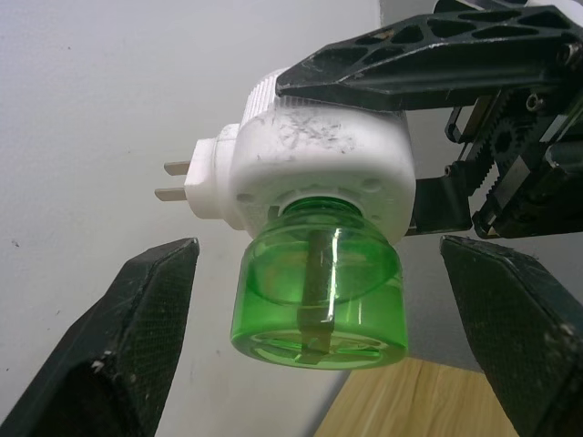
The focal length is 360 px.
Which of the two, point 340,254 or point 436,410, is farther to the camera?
point 436,410

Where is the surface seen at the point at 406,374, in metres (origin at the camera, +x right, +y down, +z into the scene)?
(0.160, 0.214, 0.483)

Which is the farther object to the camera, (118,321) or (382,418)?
(382,418)

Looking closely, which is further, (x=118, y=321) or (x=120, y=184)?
(x=120, y=184)

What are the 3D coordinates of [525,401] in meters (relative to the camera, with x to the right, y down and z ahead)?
(0.045, 0.035, 0.067)

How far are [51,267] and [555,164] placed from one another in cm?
21.2

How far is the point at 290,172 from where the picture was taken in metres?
0.086

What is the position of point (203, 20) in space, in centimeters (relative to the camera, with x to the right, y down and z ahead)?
(-6.3, -14.5, 26.6)

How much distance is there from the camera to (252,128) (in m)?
0.090

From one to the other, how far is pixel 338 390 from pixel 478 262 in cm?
48.2

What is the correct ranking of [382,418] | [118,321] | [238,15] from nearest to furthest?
[118,321], [238,15], [382,418]

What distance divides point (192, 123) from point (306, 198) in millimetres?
193

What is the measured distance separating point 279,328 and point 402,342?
2.8 centimetres

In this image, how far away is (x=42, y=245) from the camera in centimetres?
17.6

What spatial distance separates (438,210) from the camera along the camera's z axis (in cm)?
13.6

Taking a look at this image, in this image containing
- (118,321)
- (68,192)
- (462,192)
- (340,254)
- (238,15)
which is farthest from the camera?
(238,15)

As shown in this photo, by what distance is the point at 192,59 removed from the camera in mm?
258

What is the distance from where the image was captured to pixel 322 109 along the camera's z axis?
0.089m

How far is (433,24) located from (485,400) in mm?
473

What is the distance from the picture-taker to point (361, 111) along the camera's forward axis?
8.9 cm

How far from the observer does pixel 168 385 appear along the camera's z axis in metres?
0.077

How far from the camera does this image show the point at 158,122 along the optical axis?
234 millimetres

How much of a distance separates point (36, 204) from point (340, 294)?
0.166 meters
